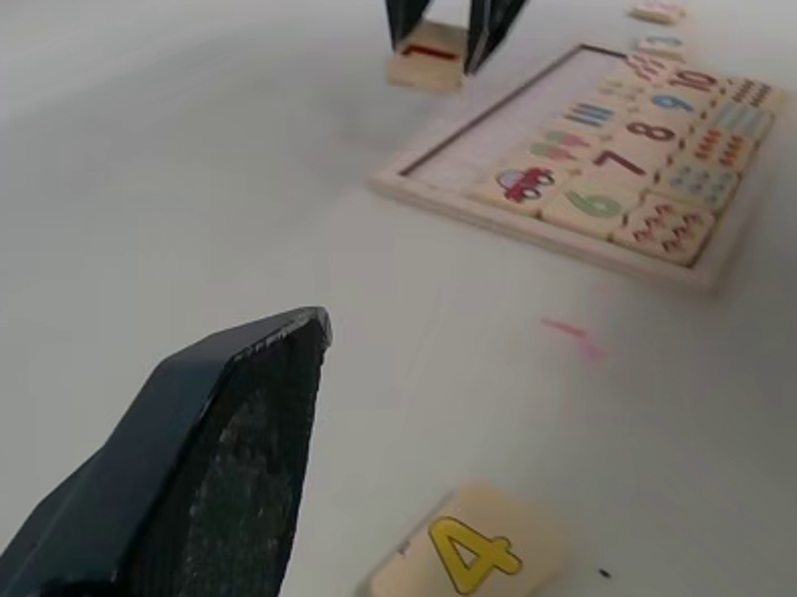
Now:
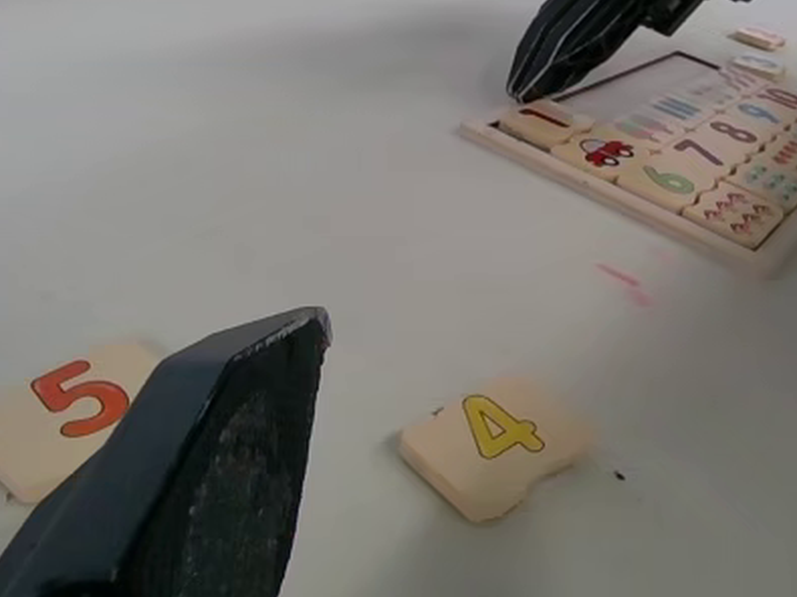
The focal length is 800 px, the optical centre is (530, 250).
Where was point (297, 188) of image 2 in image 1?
[209, 298]
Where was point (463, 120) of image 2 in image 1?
[369, 172]
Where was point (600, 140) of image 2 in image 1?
[517, 170]
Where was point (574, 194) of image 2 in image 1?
[501, 240]
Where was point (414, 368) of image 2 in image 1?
[370, 495]
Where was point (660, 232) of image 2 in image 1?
[597, 267]
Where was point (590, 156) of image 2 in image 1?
[509, 191]
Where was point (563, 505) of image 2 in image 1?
out of view
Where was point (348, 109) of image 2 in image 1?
[248, 187]
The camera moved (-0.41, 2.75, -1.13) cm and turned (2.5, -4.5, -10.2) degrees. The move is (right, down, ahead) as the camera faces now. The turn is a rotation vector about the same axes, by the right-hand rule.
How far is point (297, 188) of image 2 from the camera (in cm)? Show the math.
Match in image 1: (209, 298)
Lens distortion: small
Corrected for the turn = (209, 298) rotated by (-2.5, 4.5, 10.2) degrees = (273, 280)
Disparity in y = 280 - 188 = 92 px
Pixels from centre = 280 - 250 = 30 px
Depth = (focal length * move down - pixels from centre * move ahead) / disparity = (800 * 2.75 - 30 * (-1.13)) / 92 = (2200 - (-33.9)) / 92 = 2233.9 / 92 = 24.3 cm
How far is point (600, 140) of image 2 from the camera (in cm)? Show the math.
Match in image 1: (517, 170)
Lens distortion: small
Corrected for the turn = (517, 170) rotated by (-2.5, 4.5, 10.2) degrees = (591, 209)
Disparity in y = 209 - 140 = 69 px
Pixels from centre = 209 - 250 = -41 px
Depth = (focal length * move down - pixels from centre * move ahead) / disparity = (800 * 2.75 - (-41) * (-1.13)) / 69 = (2200 - 46.33) / 69 = 2153.67 / 69 = 31.2 cm
